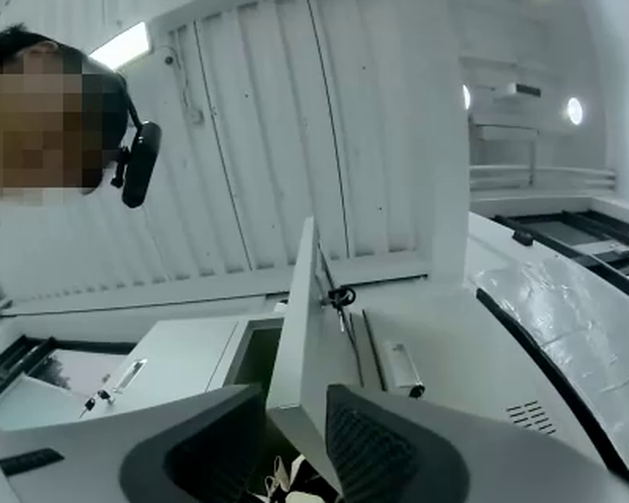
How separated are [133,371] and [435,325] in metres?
0.667

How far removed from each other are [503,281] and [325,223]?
1153mm

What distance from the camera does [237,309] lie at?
58.99 inches

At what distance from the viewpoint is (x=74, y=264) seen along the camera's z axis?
1.661 m

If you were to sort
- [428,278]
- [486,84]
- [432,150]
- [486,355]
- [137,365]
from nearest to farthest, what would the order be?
[486,355] → [137,365] → [432,150] → [428,278] → [486,84]

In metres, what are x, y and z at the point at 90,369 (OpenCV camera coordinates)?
(-1.917, 0.993, 1.395)

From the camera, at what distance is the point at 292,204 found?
155.9 cm

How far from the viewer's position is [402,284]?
1501 millimetres

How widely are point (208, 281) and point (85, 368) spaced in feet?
4.811

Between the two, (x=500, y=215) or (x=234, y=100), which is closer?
(x=234, y=100)

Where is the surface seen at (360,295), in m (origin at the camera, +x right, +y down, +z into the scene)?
(0.285, 0.271, 1.449)

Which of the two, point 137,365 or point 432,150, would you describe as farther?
point 432,150

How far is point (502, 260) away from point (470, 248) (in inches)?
12.41

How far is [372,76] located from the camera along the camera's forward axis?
4.169 ft

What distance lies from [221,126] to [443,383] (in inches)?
64.70

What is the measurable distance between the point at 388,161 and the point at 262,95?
34.60 inches

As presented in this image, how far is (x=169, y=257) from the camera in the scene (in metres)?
1.676

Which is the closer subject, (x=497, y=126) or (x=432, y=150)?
(x=432, y=150)

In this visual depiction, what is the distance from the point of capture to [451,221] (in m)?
1.378

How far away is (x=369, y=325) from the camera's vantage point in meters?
0.475

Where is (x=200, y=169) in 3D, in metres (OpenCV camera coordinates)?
(-0.746, -0.558, 1.452)

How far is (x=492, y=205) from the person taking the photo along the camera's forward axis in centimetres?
346.0

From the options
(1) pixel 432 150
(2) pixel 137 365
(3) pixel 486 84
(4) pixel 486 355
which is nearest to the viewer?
(4) pixel 486 355
